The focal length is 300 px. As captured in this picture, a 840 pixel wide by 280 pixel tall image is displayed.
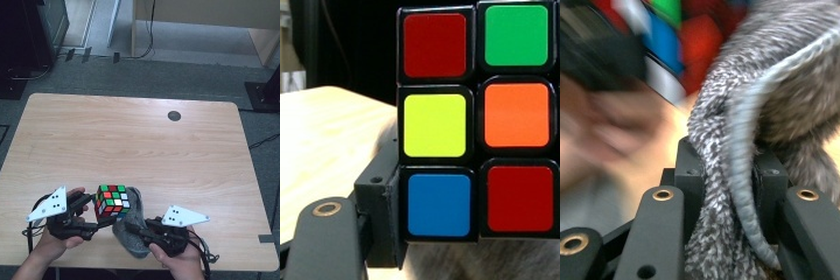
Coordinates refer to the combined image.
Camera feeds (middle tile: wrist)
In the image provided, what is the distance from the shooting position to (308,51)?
4.977 feet

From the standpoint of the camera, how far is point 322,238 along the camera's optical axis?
2.62 inches

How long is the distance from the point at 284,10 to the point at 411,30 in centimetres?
192.5

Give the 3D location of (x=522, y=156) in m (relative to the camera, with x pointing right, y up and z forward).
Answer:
(0.027, -0.004, 0.075)

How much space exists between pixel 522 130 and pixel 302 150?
1.313 ft

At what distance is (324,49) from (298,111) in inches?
41.52

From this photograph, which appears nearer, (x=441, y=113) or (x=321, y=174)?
(x=441, y=113)

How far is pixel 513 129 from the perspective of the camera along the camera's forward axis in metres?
0.07

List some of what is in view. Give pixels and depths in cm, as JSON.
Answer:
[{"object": "puzzle cube", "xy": [517, 120], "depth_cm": 7.5}]

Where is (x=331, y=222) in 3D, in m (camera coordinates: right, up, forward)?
(-0.020, -0.019, 0.072)

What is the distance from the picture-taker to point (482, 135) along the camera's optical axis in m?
0.08

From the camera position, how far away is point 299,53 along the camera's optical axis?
1583mm

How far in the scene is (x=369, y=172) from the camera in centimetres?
8.4

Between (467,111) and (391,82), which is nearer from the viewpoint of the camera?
(467,111)

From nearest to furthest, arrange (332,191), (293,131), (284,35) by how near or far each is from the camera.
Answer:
1. (332,191)
2. (293,131)
3. (284,35)

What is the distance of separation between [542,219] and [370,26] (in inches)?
57.81

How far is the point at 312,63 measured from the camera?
1.53 meters

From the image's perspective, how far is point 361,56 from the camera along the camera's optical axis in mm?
1511
